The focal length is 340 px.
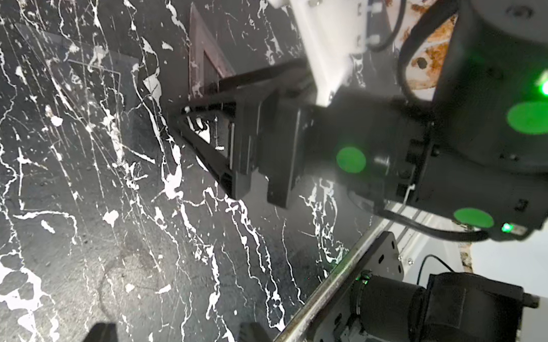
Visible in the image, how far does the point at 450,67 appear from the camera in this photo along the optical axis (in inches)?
7.04

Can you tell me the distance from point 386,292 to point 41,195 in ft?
1.218

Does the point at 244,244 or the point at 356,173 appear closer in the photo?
the point at 356,173

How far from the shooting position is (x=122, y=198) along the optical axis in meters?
0.230

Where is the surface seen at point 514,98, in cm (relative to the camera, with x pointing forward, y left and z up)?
(16.2, -8.9, 2.8)

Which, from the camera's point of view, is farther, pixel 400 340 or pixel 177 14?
pixel 400 340

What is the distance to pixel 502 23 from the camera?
153 mm

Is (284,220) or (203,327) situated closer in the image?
(203,327)

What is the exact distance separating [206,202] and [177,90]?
9.2 cm

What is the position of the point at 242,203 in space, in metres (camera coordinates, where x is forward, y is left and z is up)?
(0.321, 0.032, -0.027)

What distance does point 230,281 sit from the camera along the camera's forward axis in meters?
0.309

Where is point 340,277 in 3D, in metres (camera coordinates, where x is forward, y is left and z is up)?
(0.442, -0.069, -0.115)

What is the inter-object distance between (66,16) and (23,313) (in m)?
0.183

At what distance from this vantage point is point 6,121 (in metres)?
0.171

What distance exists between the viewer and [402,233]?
1.818ft

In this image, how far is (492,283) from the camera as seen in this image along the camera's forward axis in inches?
15.34

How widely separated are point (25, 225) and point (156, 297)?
4.37 inches

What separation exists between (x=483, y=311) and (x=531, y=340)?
33mm

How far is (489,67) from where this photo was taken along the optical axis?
0.529 ft

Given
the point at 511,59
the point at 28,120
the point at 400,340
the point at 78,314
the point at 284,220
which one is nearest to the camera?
the point at 511,59

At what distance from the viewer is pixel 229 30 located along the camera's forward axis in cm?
31.2

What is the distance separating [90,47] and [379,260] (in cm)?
42.2

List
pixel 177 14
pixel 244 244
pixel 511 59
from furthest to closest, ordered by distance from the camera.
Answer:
pixel 244 244 → pixel 177 14 → pixel 511 59
